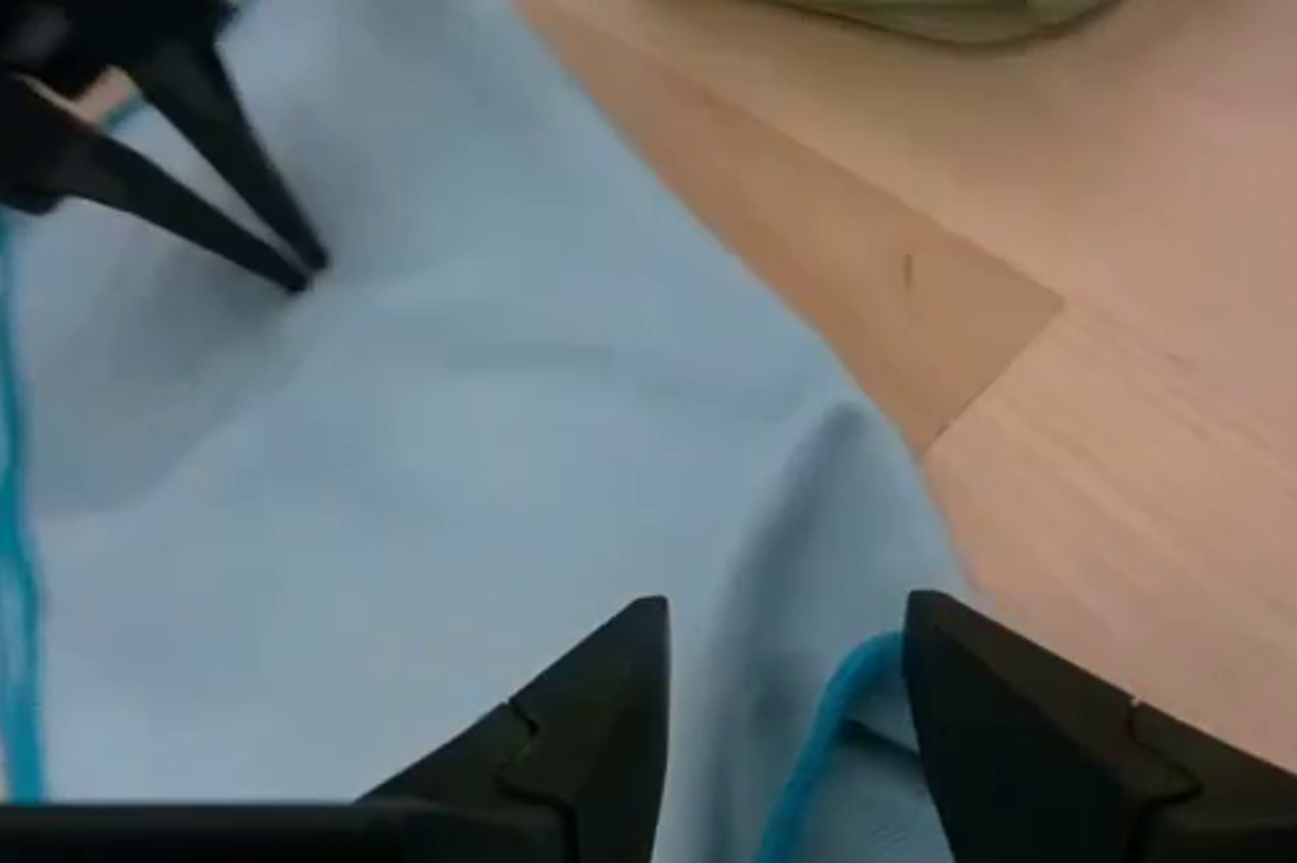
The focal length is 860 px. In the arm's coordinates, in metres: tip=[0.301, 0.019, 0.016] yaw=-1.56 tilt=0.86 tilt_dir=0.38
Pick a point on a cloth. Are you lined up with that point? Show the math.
Cloth: pixel (342, 488)
Where the gripper would land if it went straight down: (845, 673)
Offset right in the picture ~ -0.112 m
Offset up in the picture ~ 0.050 m
Picture right, in the arm's axes = (cos(yaw), sin(yaw)) = (cos(-1.56), sin(-1.56)) = (0.011, -1.000)
Picture up, in the arm's axes = (-sin(yaw), cos(yaw)) = (1.000, 0.011)
Move = offset right * picture right + offset up * picture up = -0.112 * (0.011, -1.000) + 0.050 * (1.000, 0.011) = (0.049, 0.113) m
Goal = tip + move = (0.301, 0.019) + (0.049, 0.113) = (0.350, 0.132) m
Length of the move = sqrt(0.049**2 + 0.113**2) = 0.123 m
Lined up (within 0.02 m)? 0.123 >= 0.02, so no
